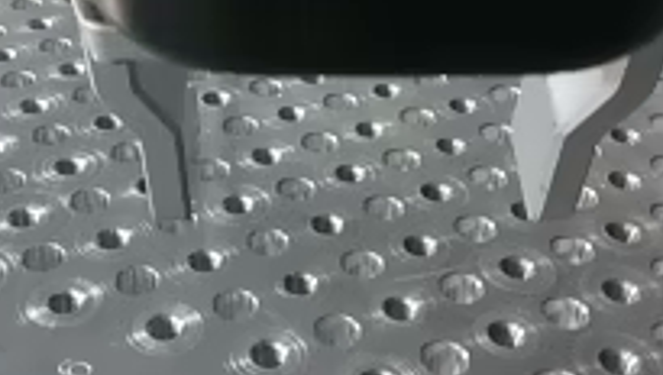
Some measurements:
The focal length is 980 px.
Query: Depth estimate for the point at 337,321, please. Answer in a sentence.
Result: The camera is separated from the point at 337,321 by 18.5 centimetres.
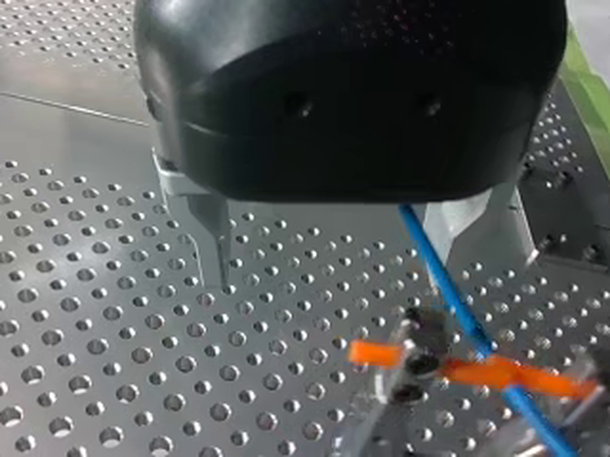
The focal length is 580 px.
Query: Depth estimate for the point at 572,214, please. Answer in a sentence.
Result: The camera is separated from the point at 572,214 by 40.6 centimetres.
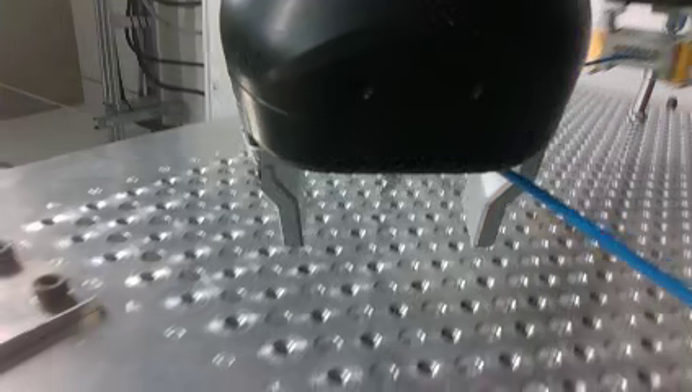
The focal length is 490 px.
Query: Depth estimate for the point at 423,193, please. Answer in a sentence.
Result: The camera is separated from the point at 423,193 by 27.4 centimetres.
